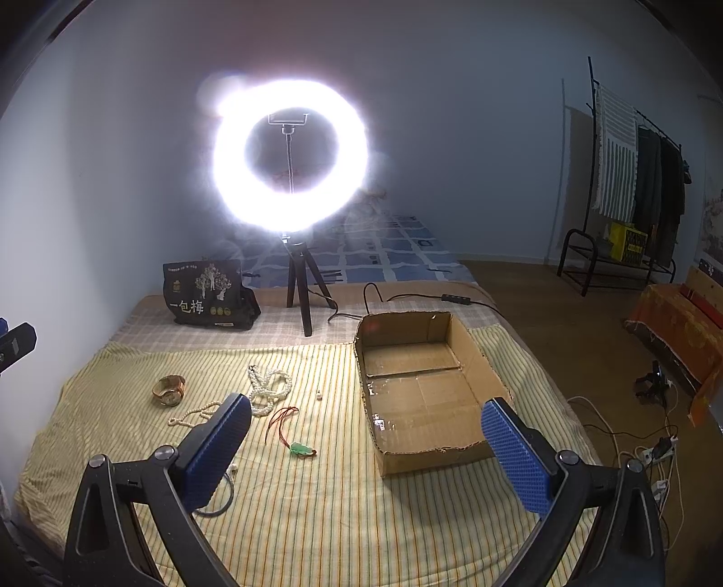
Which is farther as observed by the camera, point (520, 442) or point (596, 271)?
point (596, 271)

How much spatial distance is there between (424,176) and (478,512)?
1.801 m

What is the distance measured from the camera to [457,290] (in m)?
0.707

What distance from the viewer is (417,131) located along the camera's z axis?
146.0 cm

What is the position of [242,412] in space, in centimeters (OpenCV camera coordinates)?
(-4.8, 3.9, 9.9)

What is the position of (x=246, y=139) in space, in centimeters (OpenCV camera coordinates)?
(-20.9, -31.0, 39.1)

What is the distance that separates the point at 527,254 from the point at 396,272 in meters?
1.615

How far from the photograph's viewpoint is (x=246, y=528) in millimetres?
215

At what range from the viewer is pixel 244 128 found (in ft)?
1.226

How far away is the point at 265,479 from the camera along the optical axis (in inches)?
10.79

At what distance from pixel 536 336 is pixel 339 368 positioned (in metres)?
1.066

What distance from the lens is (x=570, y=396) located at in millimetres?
766

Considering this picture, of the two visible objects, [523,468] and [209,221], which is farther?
[209,221]

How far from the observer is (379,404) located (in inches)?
14.76

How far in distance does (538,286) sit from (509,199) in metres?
0.664

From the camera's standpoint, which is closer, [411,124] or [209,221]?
[209,221]

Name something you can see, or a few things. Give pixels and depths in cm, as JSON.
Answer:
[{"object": "green pendant", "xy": [302, 449], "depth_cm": 31.0}, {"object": "bundled pearls", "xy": [269, 389], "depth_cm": 40.9}, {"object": "box", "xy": [420, 384], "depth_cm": 40.6}, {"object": "watch", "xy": [170, 391], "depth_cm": 35.5}]

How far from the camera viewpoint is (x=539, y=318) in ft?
4.055
